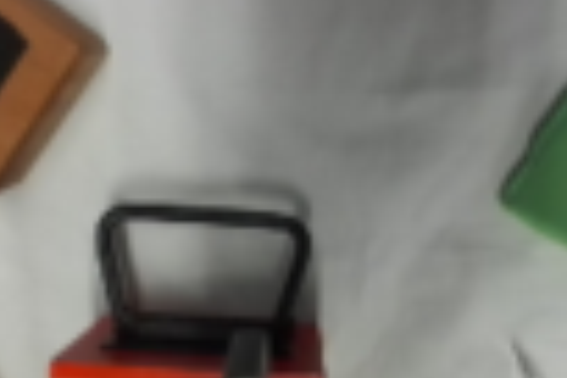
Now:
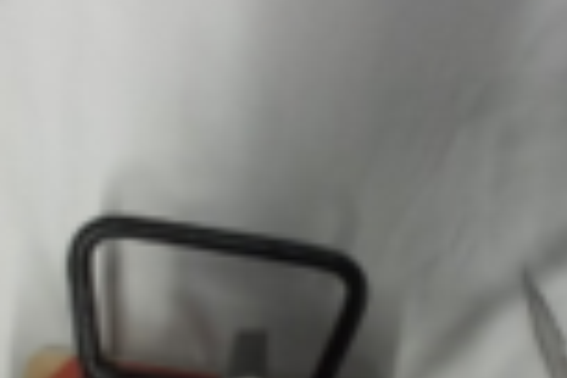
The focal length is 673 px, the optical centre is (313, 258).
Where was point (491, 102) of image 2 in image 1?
[387, 265]
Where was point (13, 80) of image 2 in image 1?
[29, 287]
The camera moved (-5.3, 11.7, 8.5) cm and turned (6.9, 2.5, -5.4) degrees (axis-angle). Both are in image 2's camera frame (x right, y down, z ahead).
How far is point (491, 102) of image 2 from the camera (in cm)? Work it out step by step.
Same point in image 1: (387, 265)
Lens distortion: small
With the camera's turn undone = (387, 265) rotated by (-6.9, -2.5, 5.4) degrees = (353, 352)
Shift in y = 352 - 102 = 250 px
Pixels from centre = 352 - 258 = 94 px
Depth = (focal length * move down - pixels from centre * move ahead) / shift = (673 * 11.7 - 94 * 8.5) / 250 = (7874.1 - 799) / 250 = 7075.1 / 250 = 28.3 cm
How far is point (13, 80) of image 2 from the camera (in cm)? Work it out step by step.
Same point in image 1: (29, 287)
Lens distortion: small
With the camera's turn undone = (29, 287) rotated by (-6.9, -2.5, 5.4) degrees = (-15, 341)
Shift in y = 341 - 80 = 261 px
Pixels from centre = 341 - 258 = 83 px
Depth = (focal length * move down - pixels from centre * move ahead) / shift = (673 * 11.7 - 83 * 8.5) / 261 = (7874.1 - 705.5) / 261 = 7168.6 / 261 = 27.5 cm
